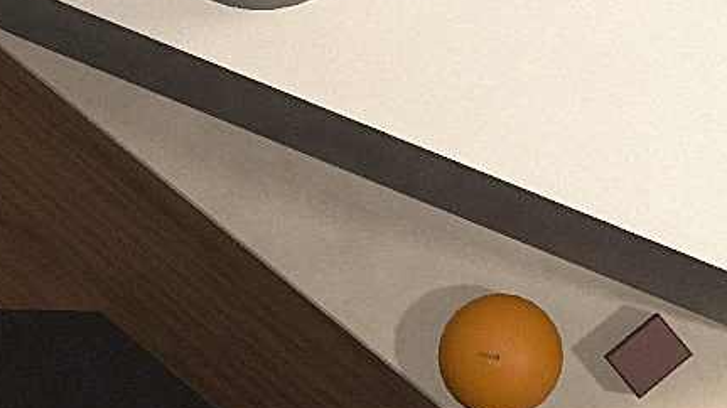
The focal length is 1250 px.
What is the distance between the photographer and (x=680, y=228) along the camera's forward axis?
30.3 centimetres

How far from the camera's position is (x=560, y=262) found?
0.630 meters

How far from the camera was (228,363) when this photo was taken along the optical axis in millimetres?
1520

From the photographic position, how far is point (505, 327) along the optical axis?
0.579 meters

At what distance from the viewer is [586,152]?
1.013 feet

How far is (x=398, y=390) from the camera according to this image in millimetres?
1481

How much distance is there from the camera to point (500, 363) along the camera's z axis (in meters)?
0.576

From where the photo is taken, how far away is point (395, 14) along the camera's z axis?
0.321 m
